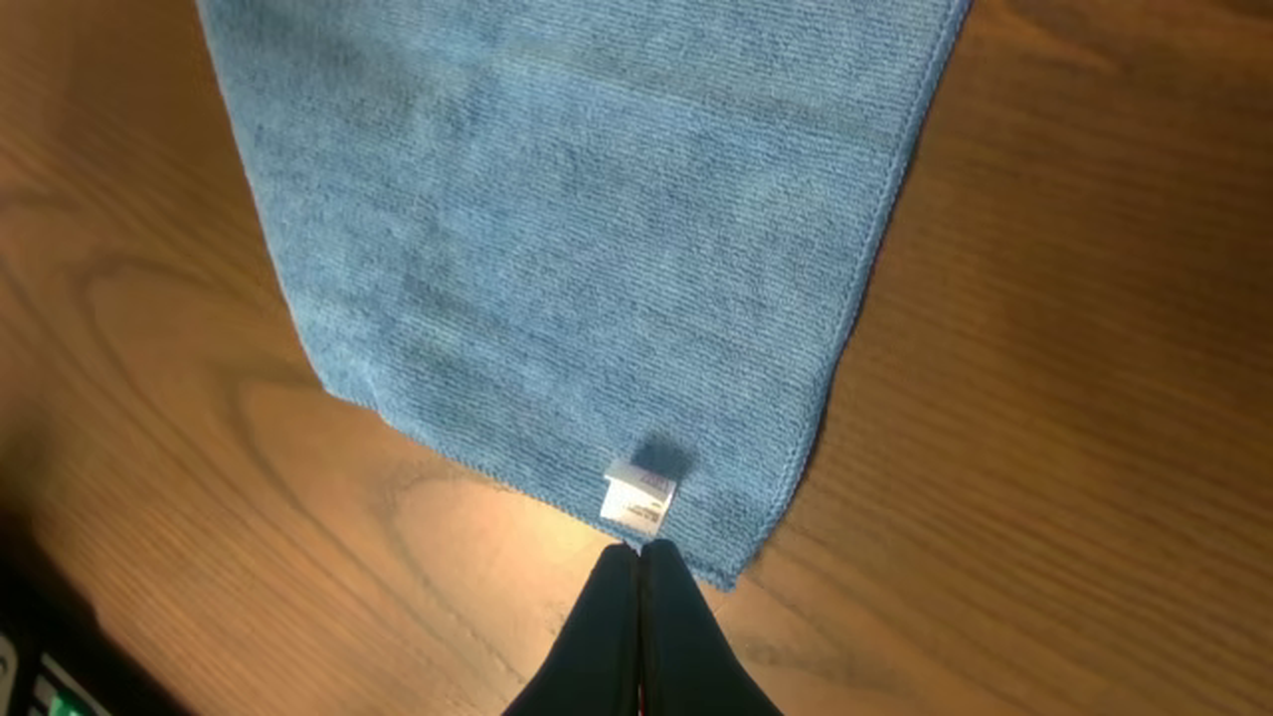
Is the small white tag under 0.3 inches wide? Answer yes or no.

no

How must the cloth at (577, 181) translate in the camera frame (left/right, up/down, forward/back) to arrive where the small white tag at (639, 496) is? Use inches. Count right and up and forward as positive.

(0.8, -4.1, -0.3)

